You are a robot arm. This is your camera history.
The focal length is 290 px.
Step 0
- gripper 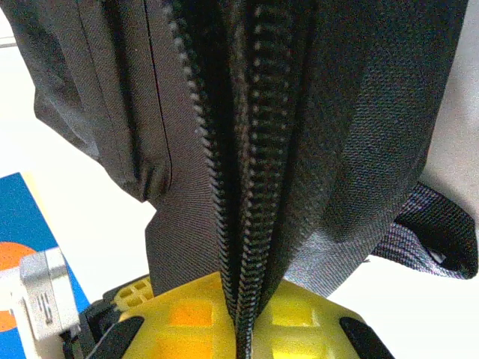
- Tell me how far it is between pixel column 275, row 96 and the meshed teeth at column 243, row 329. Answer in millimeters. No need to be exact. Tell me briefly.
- Roughly 53 mm.
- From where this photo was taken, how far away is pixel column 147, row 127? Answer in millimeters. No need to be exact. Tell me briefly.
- Estimated at 232 mm.
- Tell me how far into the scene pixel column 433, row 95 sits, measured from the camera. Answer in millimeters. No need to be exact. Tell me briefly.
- Depth: 102 mm.
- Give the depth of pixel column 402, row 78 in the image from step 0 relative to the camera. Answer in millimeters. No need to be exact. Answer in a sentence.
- It's about 97 mm away.
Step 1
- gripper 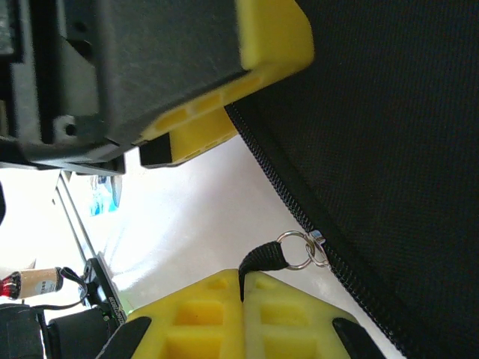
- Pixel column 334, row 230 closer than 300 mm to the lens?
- yes
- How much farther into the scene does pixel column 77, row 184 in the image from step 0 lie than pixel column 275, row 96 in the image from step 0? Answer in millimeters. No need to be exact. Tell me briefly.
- by 575 mm
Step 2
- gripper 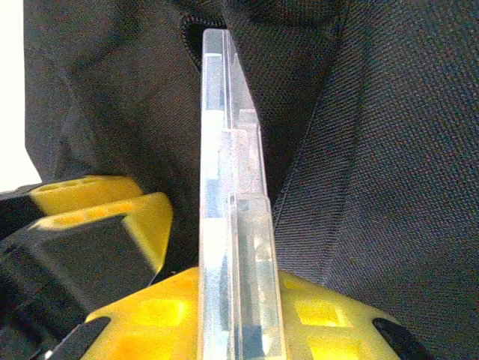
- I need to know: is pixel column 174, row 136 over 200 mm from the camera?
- no
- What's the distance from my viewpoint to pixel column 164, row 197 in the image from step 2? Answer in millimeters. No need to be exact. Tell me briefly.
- Close to 172 mm.
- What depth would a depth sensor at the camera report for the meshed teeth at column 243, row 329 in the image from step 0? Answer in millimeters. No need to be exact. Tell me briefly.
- Approximately 68 mm.
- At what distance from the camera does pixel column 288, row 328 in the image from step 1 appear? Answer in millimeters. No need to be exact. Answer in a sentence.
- It's roughly 60 mm from the lens.
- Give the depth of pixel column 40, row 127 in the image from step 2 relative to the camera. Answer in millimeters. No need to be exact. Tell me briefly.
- Roughly 264 mm.
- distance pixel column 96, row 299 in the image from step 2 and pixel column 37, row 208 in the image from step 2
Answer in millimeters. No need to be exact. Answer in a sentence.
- The distance is about 70 mm.
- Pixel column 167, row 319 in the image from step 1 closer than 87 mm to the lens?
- yes
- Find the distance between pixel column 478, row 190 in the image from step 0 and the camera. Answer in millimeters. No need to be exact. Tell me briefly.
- Around 109 mm.
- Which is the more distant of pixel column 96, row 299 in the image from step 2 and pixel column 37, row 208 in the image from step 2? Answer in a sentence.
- Pixel column 37, row 208 in the image from step 2 sits farther back.
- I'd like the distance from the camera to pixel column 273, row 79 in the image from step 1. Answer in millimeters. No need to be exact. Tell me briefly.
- About 82 mm from the camera.
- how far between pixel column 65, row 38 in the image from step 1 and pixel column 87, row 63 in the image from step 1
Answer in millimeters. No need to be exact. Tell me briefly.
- approx 7 mm
